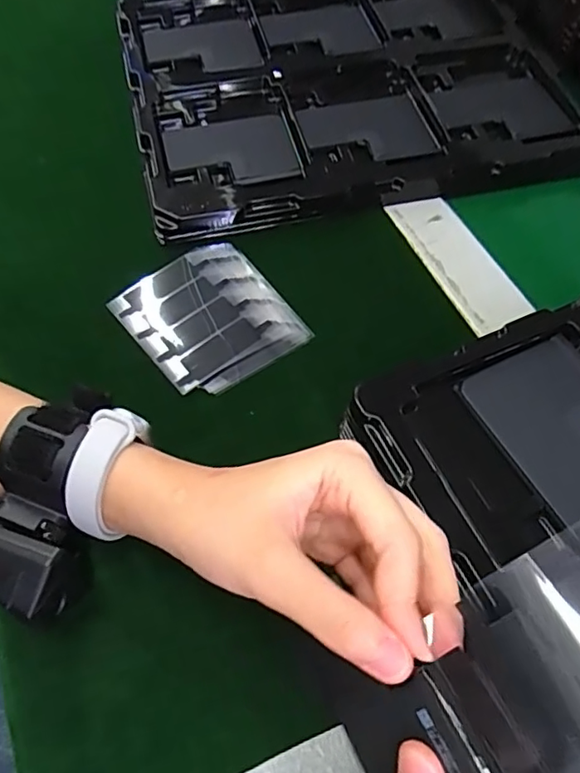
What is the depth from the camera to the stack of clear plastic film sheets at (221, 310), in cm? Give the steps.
Edge pixels: (163, 266), (256, 374)
Real size across the view ≈ 8.8 cm
Size in the image = √((256 - 163)² + (374 - 266)²) = 143 px
Focal length ≈ 560 px
Depth = focal length · real size / size in the image = 560 · 8.8 / 143 = 34.5 cm
